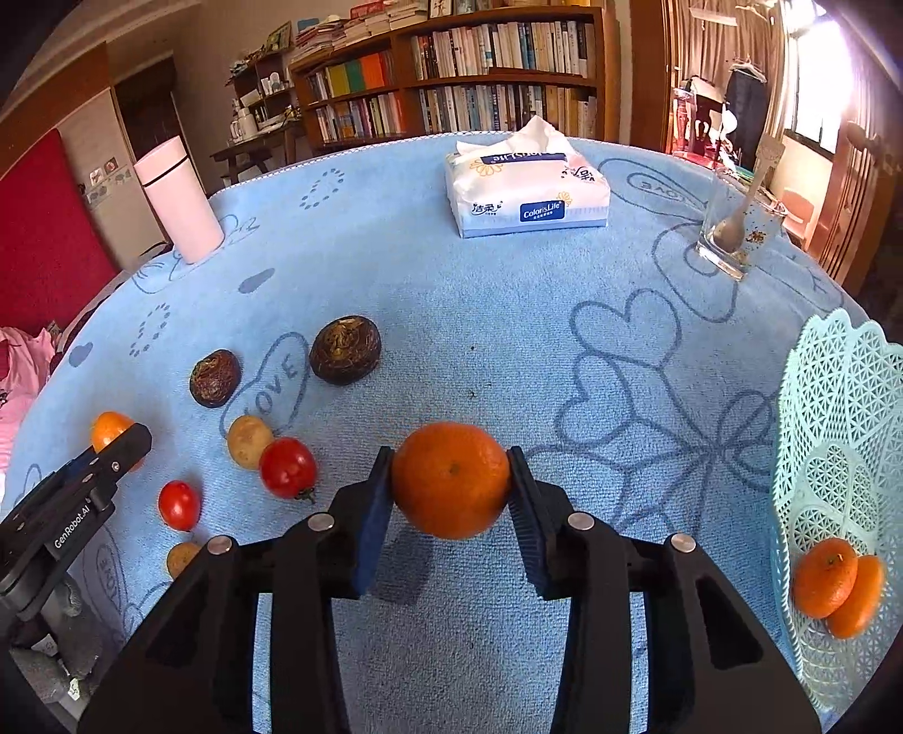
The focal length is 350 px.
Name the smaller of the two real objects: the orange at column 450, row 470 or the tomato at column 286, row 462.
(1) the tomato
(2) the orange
1
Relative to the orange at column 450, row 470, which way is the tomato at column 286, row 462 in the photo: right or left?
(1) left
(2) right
1
